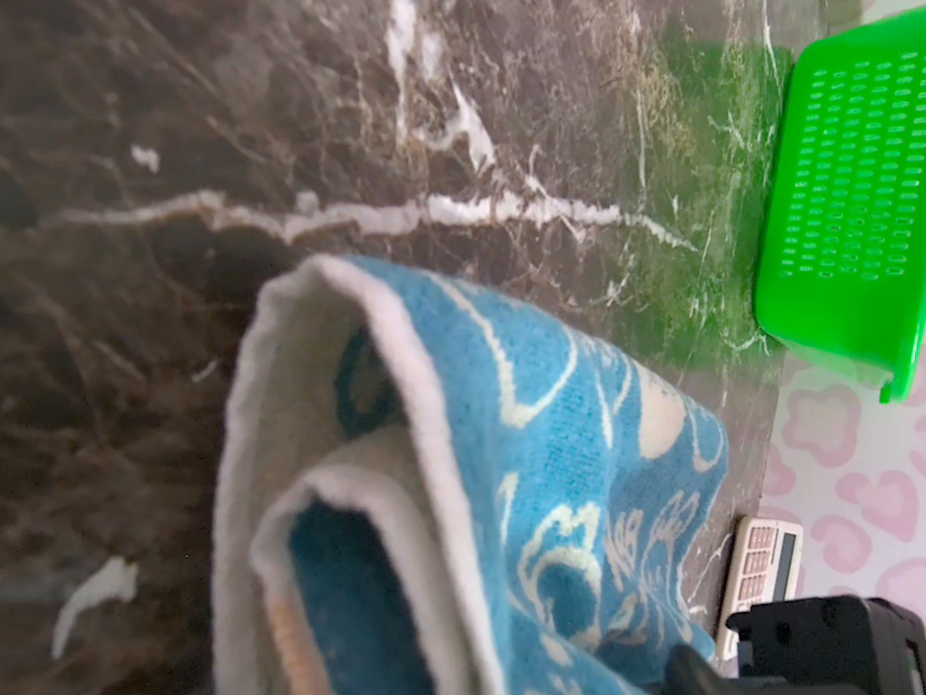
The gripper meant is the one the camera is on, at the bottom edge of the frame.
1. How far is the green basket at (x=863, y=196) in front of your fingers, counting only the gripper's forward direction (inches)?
The approach-axis offset between the TCP and the green basket at (x=863, y=196) is 11.9 inches.
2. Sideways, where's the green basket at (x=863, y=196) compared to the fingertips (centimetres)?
The arm's lateral step to align the jaws with the green basket at (x=863, y=196) is 27.1 centimetres right.
